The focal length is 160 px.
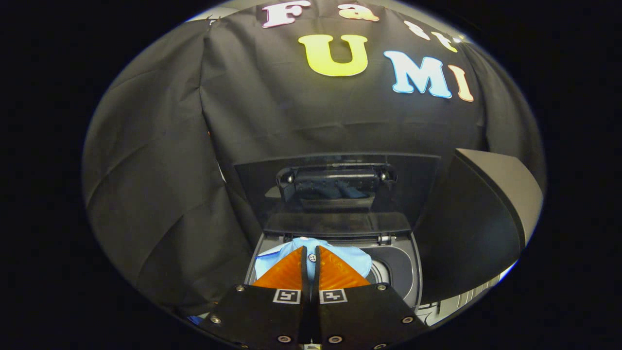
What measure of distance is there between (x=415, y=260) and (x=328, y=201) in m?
0.253

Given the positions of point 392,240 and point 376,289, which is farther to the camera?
point 392,240

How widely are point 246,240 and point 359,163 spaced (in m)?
0.783

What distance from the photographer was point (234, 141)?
587 mm

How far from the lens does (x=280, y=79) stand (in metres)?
0.527

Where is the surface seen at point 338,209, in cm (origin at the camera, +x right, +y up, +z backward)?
(4.3, -5.8, -28.4)

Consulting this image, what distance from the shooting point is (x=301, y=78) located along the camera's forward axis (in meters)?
0.545

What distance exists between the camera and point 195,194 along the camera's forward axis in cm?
48.6

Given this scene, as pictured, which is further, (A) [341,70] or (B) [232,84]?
(A) [341,70]

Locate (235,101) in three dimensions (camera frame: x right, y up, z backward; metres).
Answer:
(-0.322, 0.371, -0.505)

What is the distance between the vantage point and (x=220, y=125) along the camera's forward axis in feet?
1.722

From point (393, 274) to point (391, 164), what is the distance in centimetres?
29.8

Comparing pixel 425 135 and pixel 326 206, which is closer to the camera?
pixel 326 206

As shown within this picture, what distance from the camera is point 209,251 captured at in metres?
0.524

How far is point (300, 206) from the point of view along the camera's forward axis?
292mm

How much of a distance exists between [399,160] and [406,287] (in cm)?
29.5

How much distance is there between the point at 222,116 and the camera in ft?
1.677
